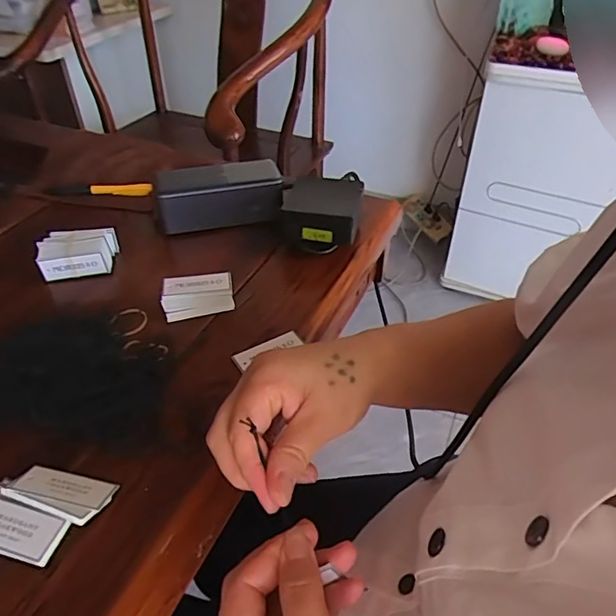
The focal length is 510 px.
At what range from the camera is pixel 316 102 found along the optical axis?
1.307 m

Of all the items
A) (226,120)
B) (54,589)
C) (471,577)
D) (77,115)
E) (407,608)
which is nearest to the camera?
(471,577)

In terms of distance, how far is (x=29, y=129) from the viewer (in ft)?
2.510

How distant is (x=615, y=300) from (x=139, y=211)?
492 millimetres

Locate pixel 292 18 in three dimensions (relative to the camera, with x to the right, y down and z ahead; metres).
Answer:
(-0.042, -0.780, 1.381)

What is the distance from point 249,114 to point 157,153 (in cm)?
72.9

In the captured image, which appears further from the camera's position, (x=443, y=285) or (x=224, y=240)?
(x=443, y=285)

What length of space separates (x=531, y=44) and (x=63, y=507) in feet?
4.356

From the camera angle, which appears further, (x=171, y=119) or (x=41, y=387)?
(x=171, y=119)

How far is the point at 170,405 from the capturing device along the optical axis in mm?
358

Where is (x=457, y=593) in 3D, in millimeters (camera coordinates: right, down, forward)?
(61, 117, 209)

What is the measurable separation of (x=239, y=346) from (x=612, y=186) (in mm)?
1223

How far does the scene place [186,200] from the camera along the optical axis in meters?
0.511

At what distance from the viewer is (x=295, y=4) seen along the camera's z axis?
1.327 meters

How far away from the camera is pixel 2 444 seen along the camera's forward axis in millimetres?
330

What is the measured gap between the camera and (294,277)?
488 mm

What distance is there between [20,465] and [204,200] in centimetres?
29.4

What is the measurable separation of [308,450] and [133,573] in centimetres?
12.3

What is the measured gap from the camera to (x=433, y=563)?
0.226m

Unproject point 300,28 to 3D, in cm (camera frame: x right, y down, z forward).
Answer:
(-1.4, -52.6, 96.2)

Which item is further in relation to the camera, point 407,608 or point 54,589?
point 407,608

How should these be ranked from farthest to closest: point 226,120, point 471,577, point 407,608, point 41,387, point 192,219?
1. point 226,120
2. point 192,219
3. point 41,387
4. point 407,608
5. point 471,577

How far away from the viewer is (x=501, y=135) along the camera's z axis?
1.288 m
